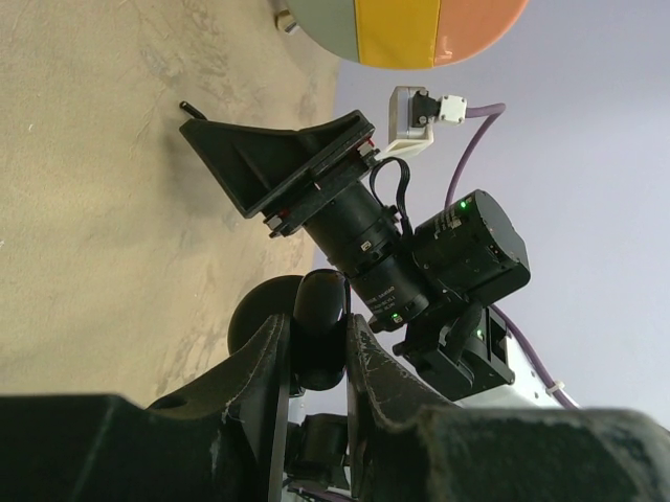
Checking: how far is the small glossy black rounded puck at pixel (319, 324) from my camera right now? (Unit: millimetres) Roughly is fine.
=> 137
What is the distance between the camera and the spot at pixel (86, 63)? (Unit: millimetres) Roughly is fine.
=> 220
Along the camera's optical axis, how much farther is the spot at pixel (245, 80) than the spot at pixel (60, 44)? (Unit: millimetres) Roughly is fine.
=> 195
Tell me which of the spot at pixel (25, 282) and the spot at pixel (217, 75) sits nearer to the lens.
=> spot at pixel (25, 282)
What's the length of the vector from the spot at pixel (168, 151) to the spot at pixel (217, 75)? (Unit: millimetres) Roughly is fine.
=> 94
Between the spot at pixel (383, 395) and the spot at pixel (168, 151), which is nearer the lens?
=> spot at pixel (383, 395)
